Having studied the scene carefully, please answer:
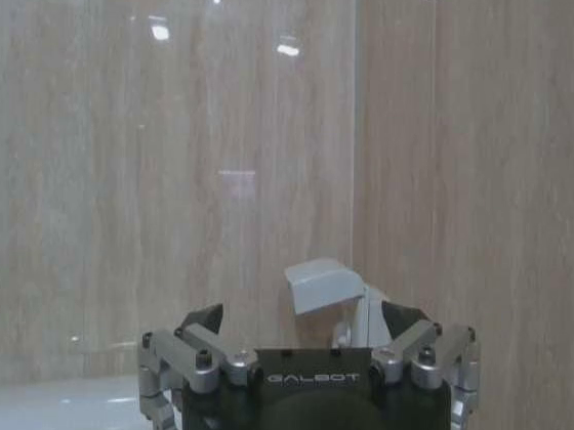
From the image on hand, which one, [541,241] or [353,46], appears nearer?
[541,241]

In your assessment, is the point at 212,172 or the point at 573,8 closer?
the point at 573,8

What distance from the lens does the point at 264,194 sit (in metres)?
0.52

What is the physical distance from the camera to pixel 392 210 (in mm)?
440

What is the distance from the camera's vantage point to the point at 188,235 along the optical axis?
0.49m

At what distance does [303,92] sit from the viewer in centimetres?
54.6

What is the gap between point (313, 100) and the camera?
0.55m

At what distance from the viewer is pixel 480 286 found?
0.29m

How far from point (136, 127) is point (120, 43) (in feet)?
0.32

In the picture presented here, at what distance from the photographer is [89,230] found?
0.47 metres

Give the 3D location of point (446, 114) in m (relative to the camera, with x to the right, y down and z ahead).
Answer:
(0.162, -0.077, 0.334)

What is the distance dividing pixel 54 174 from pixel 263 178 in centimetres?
29.4

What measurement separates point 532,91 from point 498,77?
35 millimetres

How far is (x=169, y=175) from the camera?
1.628 feet

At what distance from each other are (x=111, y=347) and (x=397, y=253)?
1.422 ft

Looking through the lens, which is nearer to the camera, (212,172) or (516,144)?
(516,144)

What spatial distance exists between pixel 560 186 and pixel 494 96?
0.08 m

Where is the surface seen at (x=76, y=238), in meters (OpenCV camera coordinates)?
(-0.294, 0.024, 0.467)

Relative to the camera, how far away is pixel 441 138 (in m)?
0.34

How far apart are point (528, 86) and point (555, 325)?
0.424 ft

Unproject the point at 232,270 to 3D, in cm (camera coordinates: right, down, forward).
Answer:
(-8.2, 6.3, 50.4)
